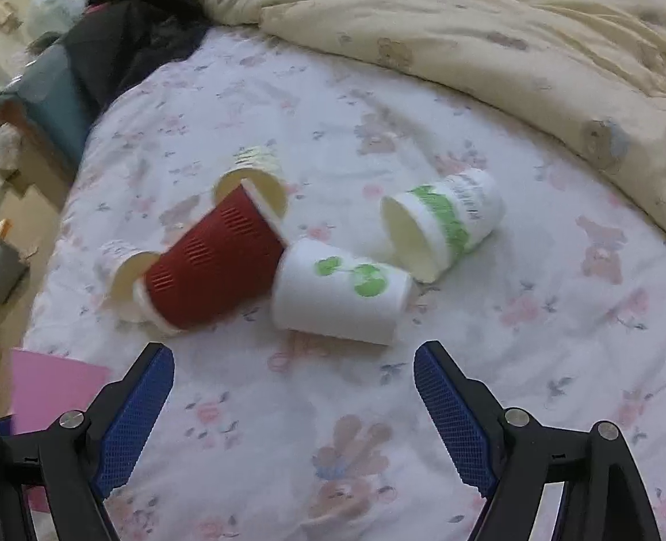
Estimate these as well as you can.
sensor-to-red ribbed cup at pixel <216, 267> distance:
25 cm
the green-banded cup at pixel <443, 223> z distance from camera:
23 cm
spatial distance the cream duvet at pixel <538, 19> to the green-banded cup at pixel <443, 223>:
40 cm
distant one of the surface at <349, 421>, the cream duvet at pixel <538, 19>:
the cream duvet at pixel <538, 19>
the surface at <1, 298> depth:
105 cm
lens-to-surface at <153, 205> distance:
39 cm
